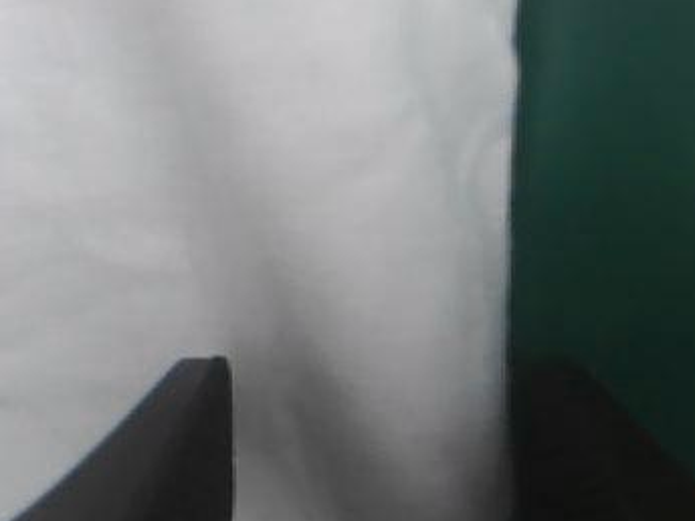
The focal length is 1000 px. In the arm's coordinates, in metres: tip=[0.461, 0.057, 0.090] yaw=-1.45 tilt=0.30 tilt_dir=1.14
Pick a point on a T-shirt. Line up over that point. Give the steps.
T-shirt: pixel (130, 97)
Spot straight below the gripper: (378, 433)
Offset right in the image ~ -0.036 m
Offset up in the image ~ 0.039 m
Image right, in the arm's axes = (cos(yaw), sin(yaw)) = (cos(-1.45), sin(-1.45)) = (0.121, -0.993)
Image up, in the arm's axes = (-sin(yaw), cos(yaw)) = (0.993, 0.121)
Move = offset right * image right + offset up * image up = -0.036 * (0.121, -0.993) + 0.039 * (0.993, 0.121) = (0.034, 0.040) m
New position = tip + move = (0.461, 0.057) + (0.034, 0.040) = (0.495, 0.097) m
Length of the move = sqrt(0.034**2 + 0.040**2) = 0.052 m
Already lined up (within 0.02 m)? 0.052 >= 0.02, so no
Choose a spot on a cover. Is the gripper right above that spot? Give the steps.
Cover: pixel (310, 138)
Spot straight below the gripper: (378, 433)
Offset right in the image ~ -0.009 m
Offset up in the image ~ 0.036 m
Image right, in the arm's axes = (cos(yaw), sin(yaw)) = (cos(-1.45), sin(-1.45)) = (0.121, -0.993)
Image up, in the arm's axes = (-sin(yaw), cos(yaw)) = (0.993, 0.121)
Move = offset right * image right + offset up * image up = -0.009 * (0.121, -0.993) + 0.036 * (0.993, 0.121) = (0.035, 0.013) m
New position = tip + move = (0.461, 0.057) + (0.035, 0.013) = (0.496, 0.070) m
Length of the move = sqrt(0.035**2 + 0.013**2) = 0.037 m
Lined up (within 0.02 m)? 0.037 >= 0.02, so no
